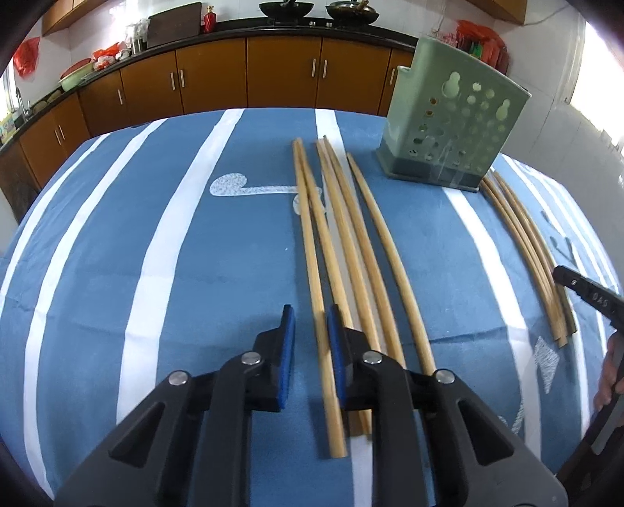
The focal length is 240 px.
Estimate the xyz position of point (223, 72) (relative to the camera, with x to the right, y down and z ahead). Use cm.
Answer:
(-45.0, -93.1, 90.5)

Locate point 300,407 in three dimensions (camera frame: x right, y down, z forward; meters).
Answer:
(-0.005, 0.075, 0.100)

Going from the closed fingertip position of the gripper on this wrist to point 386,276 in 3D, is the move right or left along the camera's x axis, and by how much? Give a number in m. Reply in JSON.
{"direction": "right", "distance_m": 0.049}

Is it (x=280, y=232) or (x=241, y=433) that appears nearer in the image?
(x=241, y=433)

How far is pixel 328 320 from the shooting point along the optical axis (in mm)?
119

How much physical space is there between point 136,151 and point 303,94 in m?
1.145

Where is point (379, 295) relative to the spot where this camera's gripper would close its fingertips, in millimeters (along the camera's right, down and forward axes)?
(41, -10, 7)

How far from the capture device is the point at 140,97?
86.7 cm

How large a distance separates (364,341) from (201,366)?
0.084m

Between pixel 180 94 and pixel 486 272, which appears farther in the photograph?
pixel 180 94

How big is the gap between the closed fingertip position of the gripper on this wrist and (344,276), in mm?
34

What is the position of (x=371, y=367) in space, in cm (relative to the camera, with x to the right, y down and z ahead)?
(2.0, 3.8, 7.2)

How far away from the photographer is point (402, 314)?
13.5 cm

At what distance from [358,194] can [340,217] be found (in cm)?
3.9

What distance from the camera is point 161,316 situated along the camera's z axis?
0.119 m

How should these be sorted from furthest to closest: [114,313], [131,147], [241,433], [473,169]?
[131,147], [473,169], [114,313], [241,433]

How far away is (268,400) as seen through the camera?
6.2 centimetres

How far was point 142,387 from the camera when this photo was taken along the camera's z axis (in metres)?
0.092

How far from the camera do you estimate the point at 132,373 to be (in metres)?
0.095

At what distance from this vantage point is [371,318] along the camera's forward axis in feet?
0.420

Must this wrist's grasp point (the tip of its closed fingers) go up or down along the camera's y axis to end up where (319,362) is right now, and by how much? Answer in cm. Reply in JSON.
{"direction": "down", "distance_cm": 2.1}

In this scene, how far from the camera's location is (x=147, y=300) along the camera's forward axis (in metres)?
0.123

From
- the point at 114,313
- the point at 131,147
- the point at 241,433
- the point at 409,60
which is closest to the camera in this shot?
the point at 241,433

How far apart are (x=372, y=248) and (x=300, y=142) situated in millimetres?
146

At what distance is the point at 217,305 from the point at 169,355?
0.042 meters

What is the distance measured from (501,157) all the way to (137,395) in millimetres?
593
